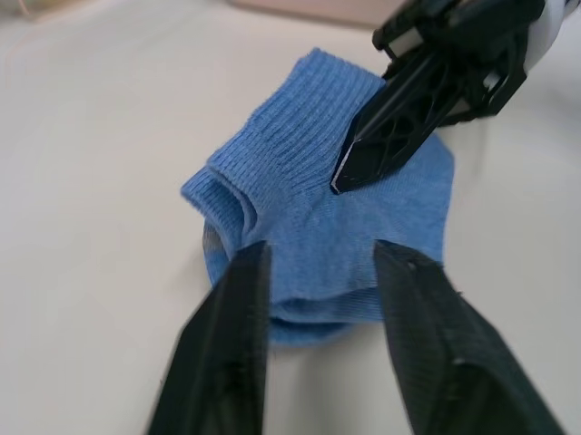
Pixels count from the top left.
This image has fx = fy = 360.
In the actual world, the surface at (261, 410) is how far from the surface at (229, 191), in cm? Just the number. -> 6.5
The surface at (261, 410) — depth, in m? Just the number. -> 0.066
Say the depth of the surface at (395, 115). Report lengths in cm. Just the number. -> 14.0
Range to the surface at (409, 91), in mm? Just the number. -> 145
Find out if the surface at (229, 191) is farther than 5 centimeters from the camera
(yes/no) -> yes
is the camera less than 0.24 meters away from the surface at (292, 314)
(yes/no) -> yes
